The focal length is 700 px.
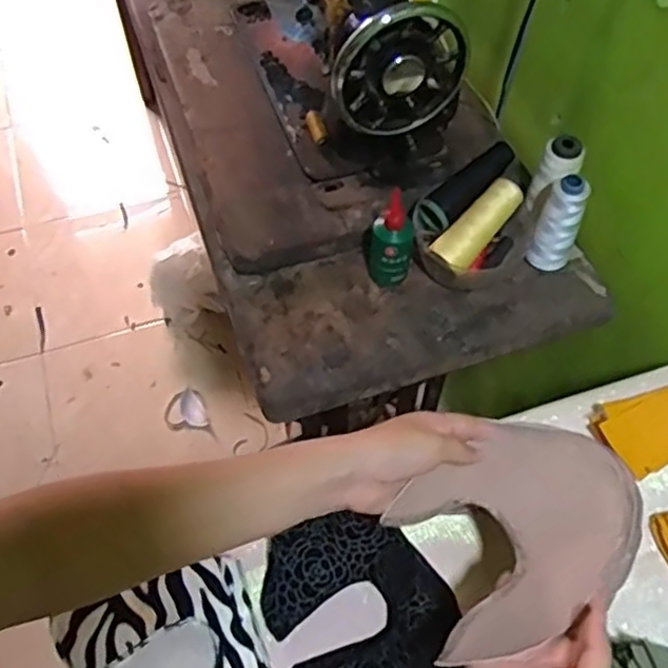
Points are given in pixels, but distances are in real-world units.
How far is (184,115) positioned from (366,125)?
0.271 meters

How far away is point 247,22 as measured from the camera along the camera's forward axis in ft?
3.168

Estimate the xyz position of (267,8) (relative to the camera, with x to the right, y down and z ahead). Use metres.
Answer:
(-0.092, -0.449, 0.972)

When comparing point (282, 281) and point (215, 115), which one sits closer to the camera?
point (282, 281)

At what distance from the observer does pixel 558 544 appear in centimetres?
49.7

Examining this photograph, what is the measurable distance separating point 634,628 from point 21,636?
3.259 feet

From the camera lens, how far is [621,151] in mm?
718

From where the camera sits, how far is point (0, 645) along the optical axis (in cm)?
114.0

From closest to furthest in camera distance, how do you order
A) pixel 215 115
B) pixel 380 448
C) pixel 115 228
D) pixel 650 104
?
pixel 380 448 → pixel 650 104 → pixel 215 115 → pixel 115 228

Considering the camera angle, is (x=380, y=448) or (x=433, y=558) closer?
(x=380, y=448)

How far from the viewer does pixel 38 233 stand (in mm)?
1762

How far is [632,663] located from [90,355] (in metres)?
1.285

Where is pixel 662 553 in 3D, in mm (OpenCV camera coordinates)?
(272, 182, 583)

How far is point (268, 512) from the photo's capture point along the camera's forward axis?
44.6 cm

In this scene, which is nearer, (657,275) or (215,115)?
(657,275)

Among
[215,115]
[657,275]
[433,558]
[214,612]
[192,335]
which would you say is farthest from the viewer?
[192,335]

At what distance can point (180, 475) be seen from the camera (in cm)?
42.8

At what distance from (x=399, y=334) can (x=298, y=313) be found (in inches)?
4.23

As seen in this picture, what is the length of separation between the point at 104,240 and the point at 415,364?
4.068 feet

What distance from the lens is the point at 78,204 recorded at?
1934 mm

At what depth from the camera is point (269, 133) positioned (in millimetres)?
847

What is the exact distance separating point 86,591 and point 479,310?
0.473m

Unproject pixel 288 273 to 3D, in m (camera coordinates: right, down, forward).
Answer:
(-0.050, -0.066, 0.762)
